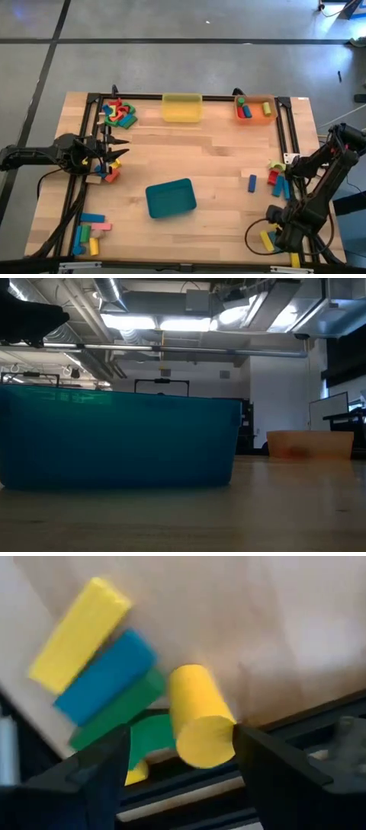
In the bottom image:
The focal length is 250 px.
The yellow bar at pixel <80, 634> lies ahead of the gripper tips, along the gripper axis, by 3 cm.
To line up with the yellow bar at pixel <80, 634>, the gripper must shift left.
